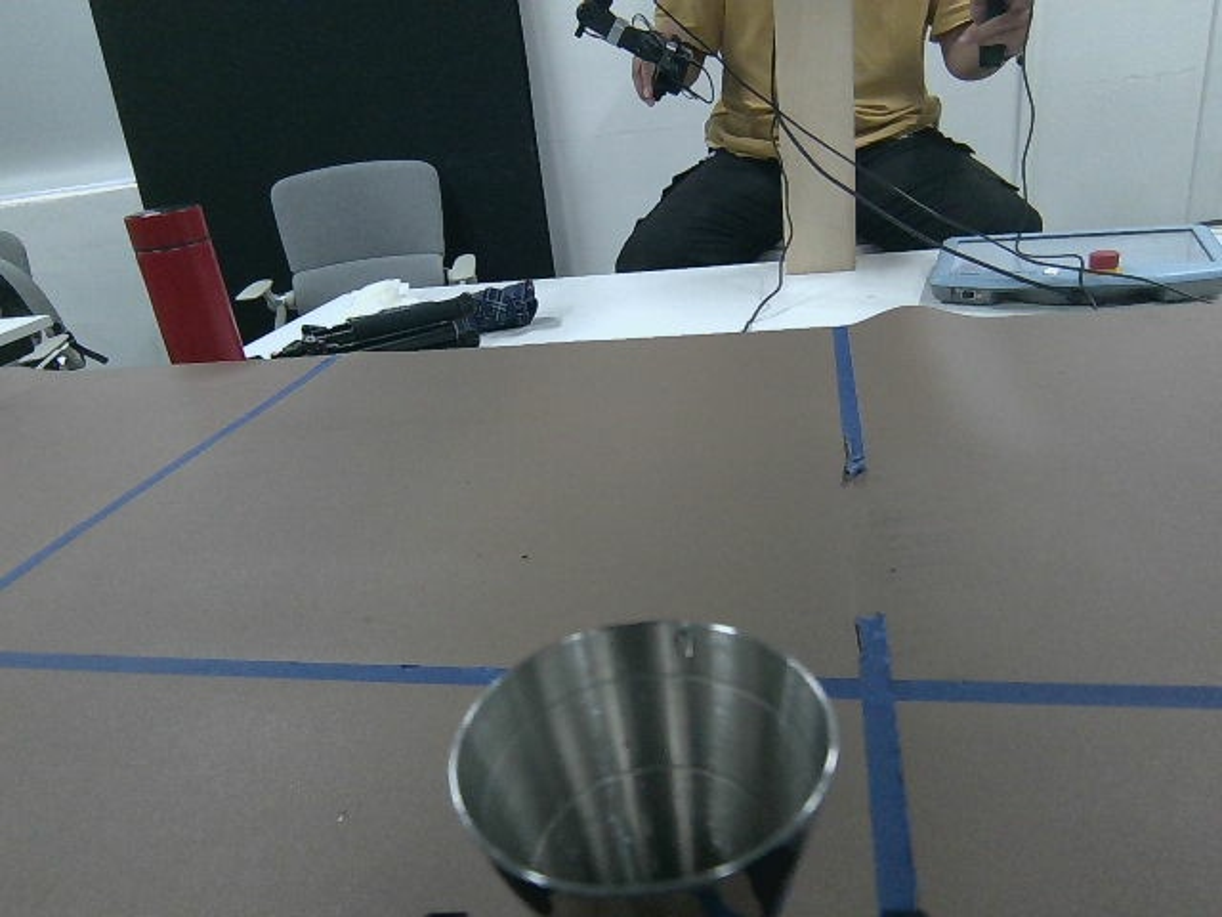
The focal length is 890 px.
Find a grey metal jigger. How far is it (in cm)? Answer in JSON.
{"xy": [642, 772], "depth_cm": 14.6}
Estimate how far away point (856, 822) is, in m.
0.240
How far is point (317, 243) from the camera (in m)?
2.337
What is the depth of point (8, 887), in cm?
25.5
